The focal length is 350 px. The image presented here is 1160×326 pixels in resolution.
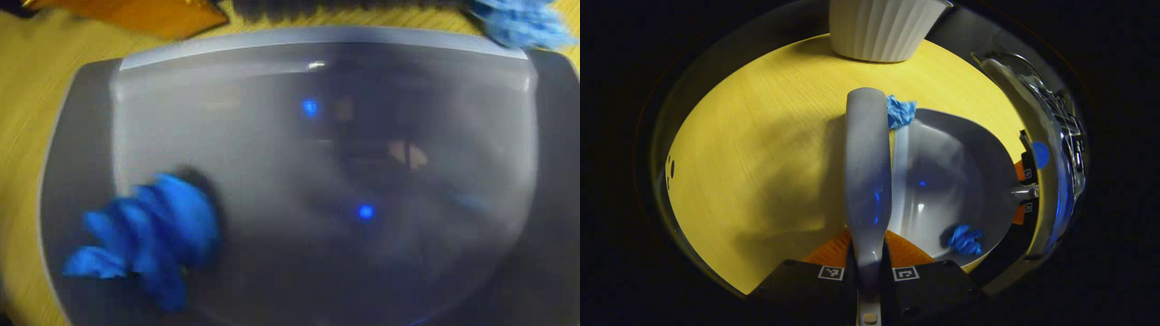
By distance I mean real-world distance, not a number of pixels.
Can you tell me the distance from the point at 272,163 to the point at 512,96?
12.2cm

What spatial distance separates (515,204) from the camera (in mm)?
130

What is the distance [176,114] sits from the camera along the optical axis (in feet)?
0.51

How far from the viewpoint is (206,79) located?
155mm

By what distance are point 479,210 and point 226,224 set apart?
113mm

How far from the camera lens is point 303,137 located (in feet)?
0.48

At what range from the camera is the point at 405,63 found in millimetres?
146

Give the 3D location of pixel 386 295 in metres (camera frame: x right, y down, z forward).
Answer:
(0.042, 0.063, 0.129)

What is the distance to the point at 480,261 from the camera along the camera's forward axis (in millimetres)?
127

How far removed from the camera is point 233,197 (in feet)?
0.48

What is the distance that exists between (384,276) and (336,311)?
0.088 feet

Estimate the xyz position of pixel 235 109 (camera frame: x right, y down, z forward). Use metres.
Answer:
(-0.024, -0.028, 0.151)

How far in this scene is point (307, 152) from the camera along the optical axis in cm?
14.5

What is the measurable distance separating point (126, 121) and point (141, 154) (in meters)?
0.02

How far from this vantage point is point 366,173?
0.462 ft

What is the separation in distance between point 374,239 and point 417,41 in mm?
109

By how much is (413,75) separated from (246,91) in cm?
7.6

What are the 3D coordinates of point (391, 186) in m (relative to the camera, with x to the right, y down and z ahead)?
(0.043, 0.010, 0.139)
